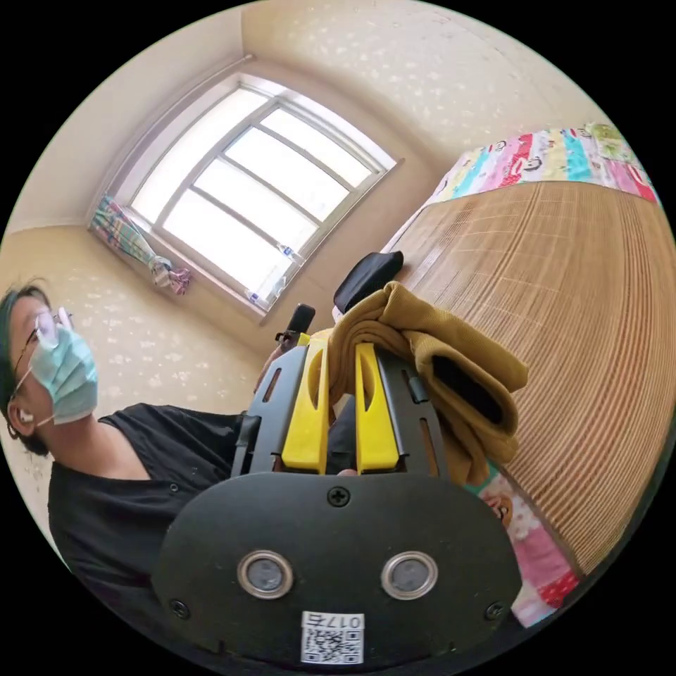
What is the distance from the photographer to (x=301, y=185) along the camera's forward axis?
4.699ft

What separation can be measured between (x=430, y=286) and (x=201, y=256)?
182.7cm

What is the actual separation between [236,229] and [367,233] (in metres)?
1.16

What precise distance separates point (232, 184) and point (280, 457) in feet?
7.27

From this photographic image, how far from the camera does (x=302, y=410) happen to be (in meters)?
0.08

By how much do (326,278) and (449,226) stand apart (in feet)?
3.50

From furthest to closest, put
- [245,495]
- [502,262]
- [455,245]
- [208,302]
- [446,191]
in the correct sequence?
[208,302] > [446,191] > [455,245] > [502,262] > [245,495]

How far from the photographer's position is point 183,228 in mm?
1328

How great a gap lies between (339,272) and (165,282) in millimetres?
1493

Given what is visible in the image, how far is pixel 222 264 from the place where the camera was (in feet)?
4.96

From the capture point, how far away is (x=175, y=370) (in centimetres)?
86.5

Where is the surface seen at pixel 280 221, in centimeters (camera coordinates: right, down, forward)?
(-49.6, -109.9, 150.5)

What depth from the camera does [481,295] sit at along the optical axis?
399mm

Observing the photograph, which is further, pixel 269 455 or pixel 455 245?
pixel 455 245

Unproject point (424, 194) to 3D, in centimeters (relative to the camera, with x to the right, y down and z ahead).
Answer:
(81.4, -139.4, 140.0)

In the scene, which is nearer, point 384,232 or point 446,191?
point 446,191

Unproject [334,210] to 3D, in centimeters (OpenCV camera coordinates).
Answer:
(-1.7, -120.9, 153.2)

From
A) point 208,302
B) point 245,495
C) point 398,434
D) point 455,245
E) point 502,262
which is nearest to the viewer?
point 245,495

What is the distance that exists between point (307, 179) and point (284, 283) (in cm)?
102.3

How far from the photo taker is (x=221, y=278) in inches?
59.49

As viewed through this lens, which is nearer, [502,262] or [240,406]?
[502,262]

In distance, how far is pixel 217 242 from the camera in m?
1.45

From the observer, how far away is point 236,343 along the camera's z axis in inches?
62.46
